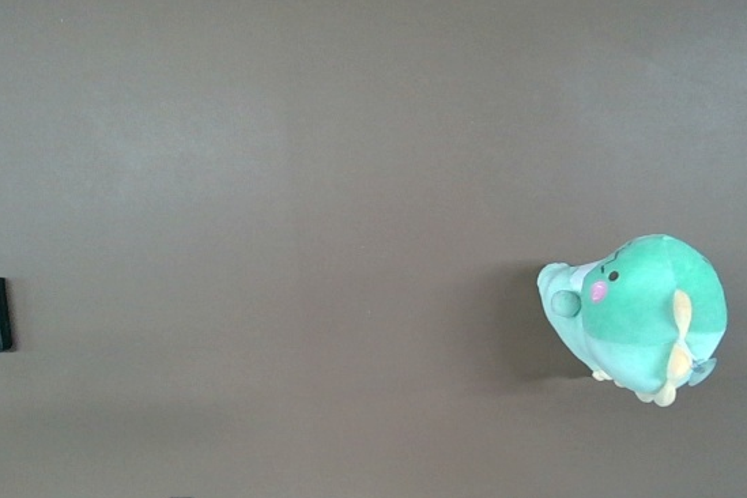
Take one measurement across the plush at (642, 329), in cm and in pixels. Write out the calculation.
Physical size: about 12.7 cm
Edge pixels: (618, 249), (665, 406)
Size in the image = sqrt((665 - 618)^2 + (406 - 249)^2) = 164 px
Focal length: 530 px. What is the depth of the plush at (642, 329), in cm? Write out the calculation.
Depth = focal length * physical size / size in the image = 530 * 12.7 / 164 = 41.0 cm
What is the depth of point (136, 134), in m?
0.538
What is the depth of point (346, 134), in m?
0.531
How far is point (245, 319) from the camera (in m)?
0.577
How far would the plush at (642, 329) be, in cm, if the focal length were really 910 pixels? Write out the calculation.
Depth = focal length * physical size / size in the image = 910 * 12.7 / 164 = 70.5 cm
